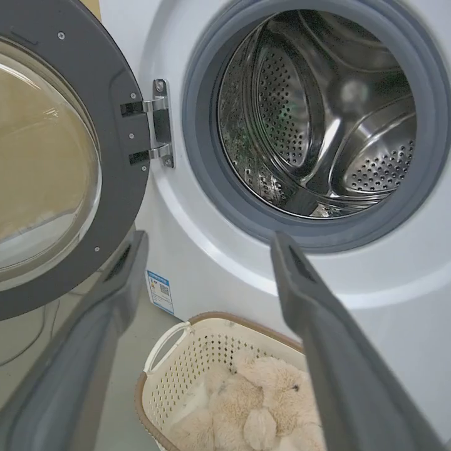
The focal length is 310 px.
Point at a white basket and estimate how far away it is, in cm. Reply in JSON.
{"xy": [217, 334], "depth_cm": 59.7}
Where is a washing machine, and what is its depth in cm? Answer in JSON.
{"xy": [372, 126], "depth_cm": 66.0}
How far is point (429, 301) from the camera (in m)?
0.36
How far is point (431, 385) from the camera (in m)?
0.41
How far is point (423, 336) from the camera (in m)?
0.38
